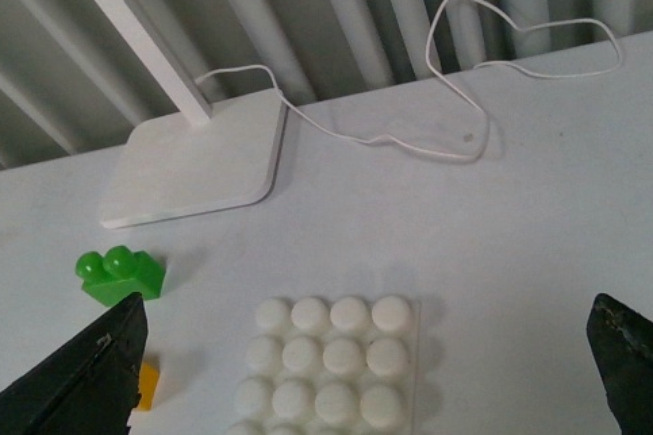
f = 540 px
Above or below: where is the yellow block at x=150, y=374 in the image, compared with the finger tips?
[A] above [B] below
B
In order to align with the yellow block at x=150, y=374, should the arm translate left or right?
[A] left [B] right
A
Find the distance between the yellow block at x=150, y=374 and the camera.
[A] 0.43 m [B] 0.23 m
A
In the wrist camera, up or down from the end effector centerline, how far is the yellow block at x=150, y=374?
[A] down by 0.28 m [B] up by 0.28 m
A
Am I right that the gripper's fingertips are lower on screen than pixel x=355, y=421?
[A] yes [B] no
B
